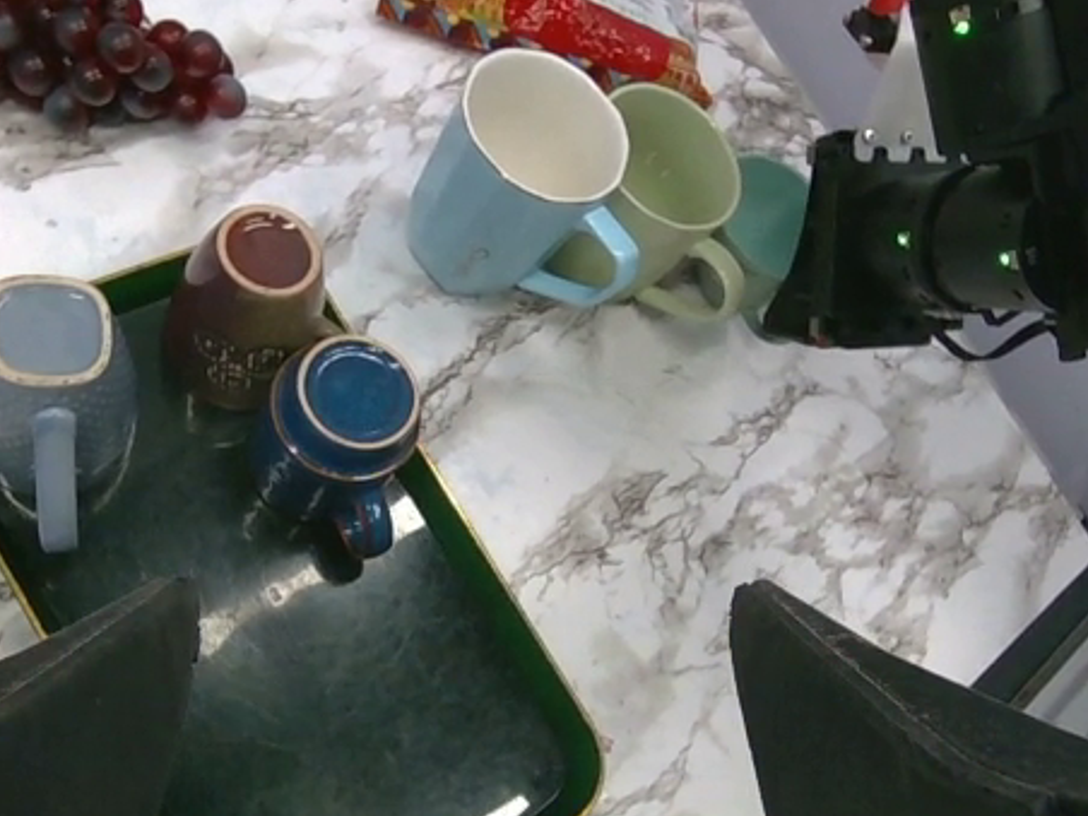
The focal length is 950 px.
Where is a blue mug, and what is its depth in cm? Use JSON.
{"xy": [338, 429], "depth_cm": 36.8}
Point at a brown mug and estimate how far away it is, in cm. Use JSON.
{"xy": [246, 304], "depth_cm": 37.0}
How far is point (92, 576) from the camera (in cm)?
39.3
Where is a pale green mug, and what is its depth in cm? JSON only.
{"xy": [680, 188], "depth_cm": 52.4}
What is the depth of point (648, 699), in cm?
48.1
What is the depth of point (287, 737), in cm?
40.3
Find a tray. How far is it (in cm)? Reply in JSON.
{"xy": [391, 747], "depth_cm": 41.9}
